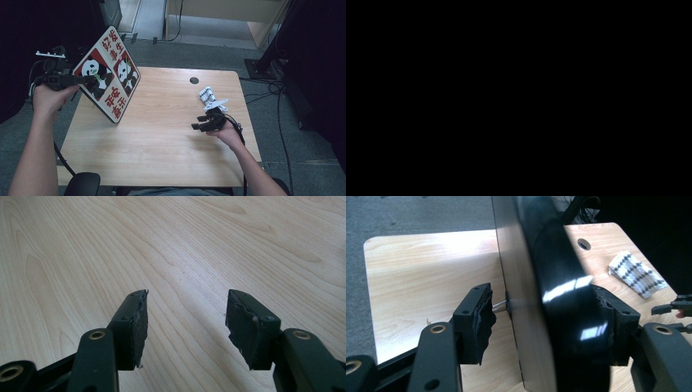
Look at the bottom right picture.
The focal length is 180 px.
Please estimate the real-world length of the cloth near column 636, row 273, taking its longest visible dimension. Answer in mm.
142 millimetres
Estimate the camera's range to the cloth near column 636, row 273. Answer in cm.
49.9 centimetres
